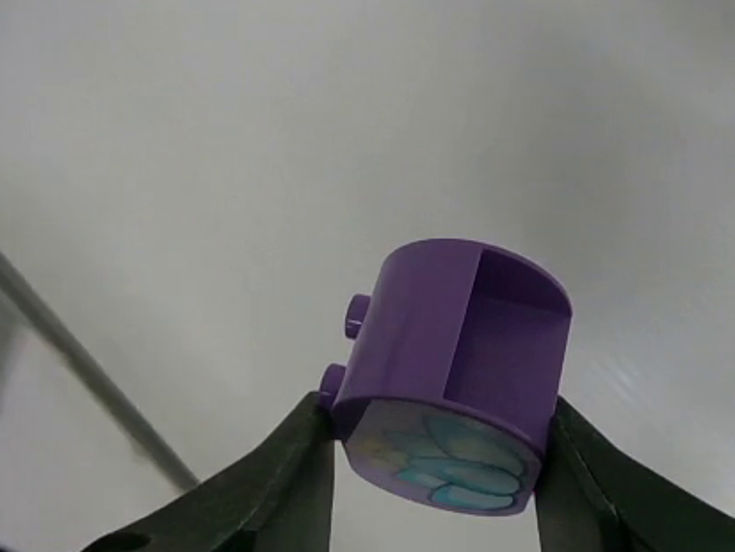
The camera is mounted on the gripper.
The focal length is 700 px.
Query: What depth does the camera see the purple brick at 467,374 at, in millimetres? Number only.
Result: 120
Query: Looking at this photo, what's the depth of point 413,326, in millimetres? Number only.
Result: 120
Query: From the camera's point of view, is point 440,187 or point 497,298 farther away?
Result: point 440,187
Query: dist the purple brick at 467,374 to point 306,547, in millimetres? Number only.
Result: 38
